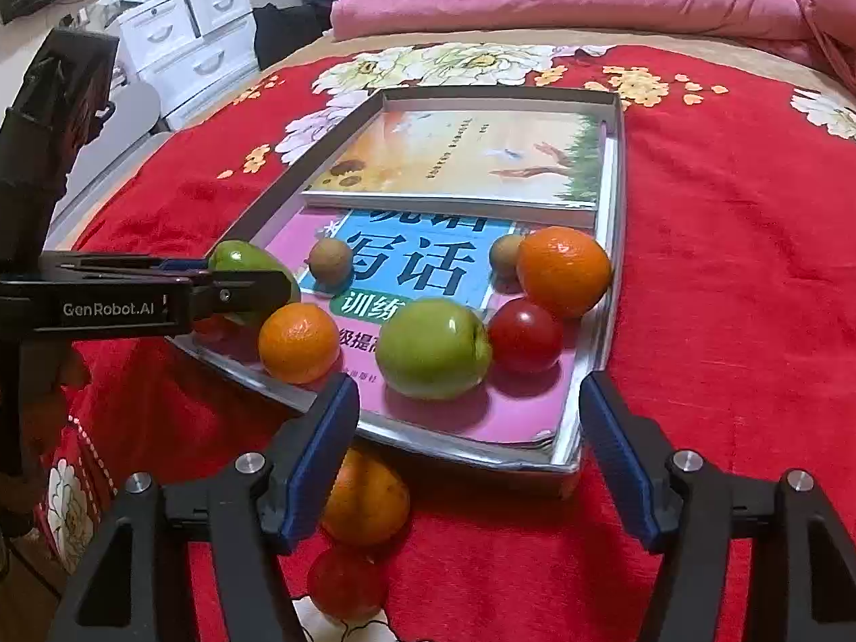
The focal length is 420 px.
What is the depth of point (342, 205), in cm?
27.8
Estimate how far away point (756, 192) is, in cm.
22.4
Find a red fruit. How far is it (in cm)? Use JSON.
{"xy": [348, 581], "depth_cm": 11.1}
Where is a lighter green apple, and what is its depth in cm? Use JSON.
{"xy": [433, 348], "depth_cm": 14.2}
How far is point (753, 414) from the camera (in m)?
0.14
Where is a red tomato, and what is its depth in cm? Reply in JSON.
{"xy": [522, 333], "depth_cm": 15.9}
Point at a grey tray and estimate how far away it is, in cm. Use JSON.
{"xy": [616, 229], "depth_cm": 19.7}
